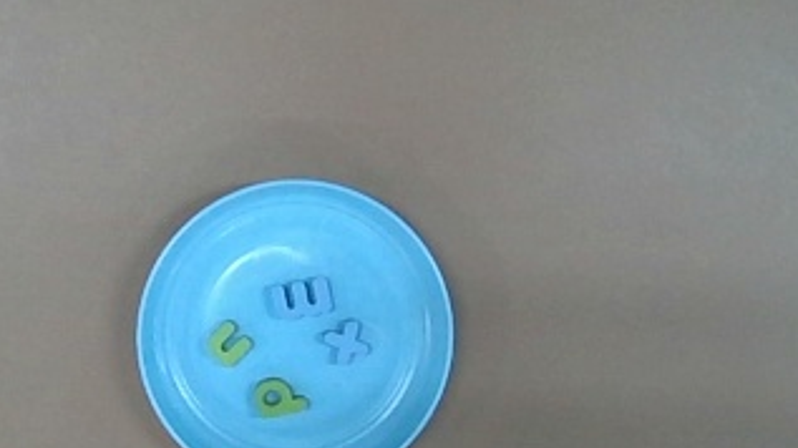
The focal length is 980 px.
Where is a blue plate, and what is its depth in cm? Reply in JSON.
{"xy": [298, 310], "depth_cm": 63.6}
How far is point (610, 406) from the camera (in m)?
0.653
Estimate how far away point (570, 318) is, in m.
0.648
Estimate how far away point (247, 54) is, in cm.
63.1
